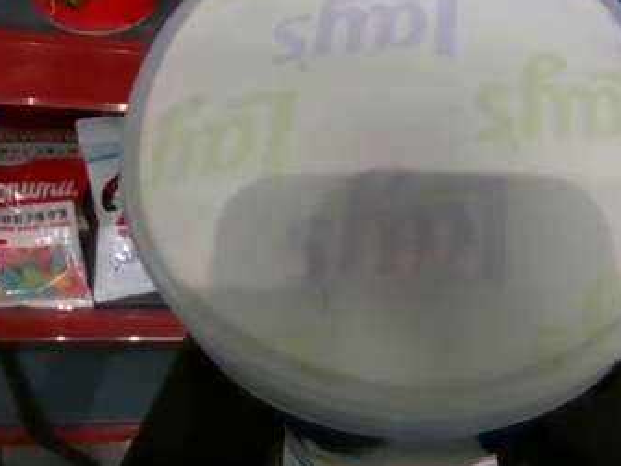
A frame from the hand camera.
I need to know which is nearer the camera, the spot at pixel <2, 85> or the spot at pixel <95, 455>.
The spot at pixel <2, 85>.
What is the depth value of the spot at pixel <23, 69>? Roughly is fine.
That's 329 millimeters.
Which is more close to camera, the spot at pixel <109, 276> or the spot at pixel <106, 80>?
Going with the spot at pixel <106, 80>.
